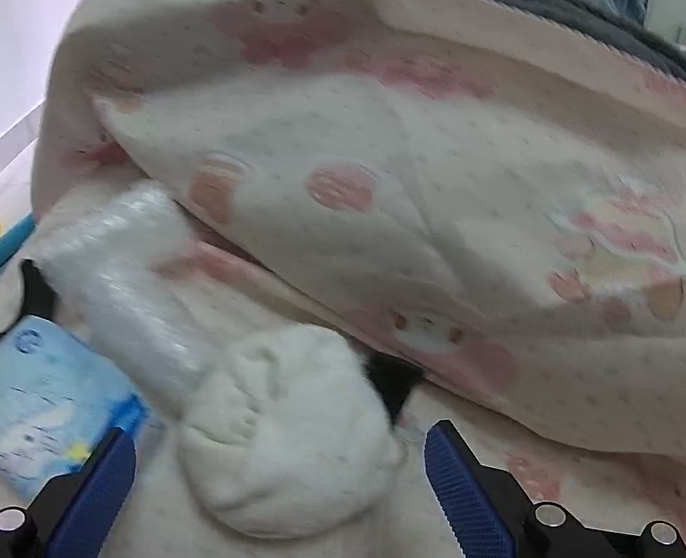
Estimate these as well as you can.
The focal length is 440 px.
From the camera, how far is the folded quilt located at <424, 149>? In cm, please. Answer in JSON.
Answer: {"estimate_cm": 16.0}
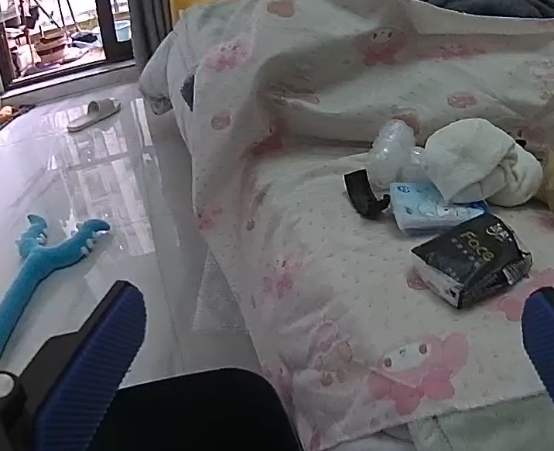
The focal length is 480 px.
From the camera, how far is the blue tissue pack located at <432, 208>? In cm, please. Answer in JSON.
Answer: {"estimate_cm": 35.8}
